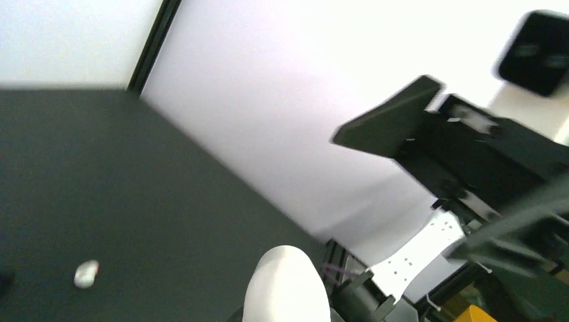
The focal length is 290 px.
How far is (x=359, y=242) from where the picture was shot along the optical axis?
79.5 centimetres

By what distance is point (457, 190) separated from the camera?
0.649 feet

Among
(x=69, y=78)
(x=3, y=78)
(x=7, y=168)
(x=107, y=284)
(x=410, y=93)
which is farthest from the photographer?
(x=69, y=78)

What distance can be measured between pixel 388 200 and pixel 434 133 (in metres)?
0.56

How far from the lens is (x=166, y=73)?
0.85 meters

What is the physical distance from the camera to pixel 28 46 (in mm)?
558

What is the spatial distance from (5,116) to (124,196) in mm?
244

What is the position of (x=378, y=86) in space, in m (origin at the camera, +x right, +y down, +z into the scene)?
(0.217, -0.183, 0.690)

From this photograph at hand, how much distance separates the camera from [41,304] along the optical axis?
32.5 cm

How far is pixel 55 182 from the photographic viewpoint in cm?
45.5

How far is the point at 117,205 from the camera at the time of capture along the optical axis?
49.0 cm

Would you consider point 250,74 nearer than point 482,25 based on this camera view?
No

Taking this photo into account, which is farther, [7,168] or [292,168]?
[292,168]

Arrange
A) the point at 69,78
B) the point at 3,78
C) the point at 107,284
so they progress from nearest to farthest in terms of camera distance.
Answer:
1. the point at 107,284
2. the point at 3,78
3. the point at 69,78

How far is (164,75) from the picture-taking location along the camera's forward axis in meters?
0.86

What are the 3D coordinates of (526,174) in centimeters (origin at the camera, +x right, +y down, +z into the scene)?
(14.1, 0.6, 17.0)

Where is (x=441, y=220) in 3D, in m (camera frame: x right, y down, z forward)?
(0.268, 0.099, 0.504)

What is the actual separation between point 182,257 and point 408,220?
0.55 metres

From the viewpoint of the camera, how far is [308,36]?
0.71 m

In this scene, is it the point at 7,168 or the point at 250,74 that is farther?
the point at 250,74

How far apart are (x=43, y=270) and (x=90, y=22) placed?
0.54 meters

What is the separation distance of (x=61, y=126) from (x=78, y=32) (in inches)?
8.72

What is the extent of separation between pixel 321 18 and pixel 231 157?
43.7 centimetres
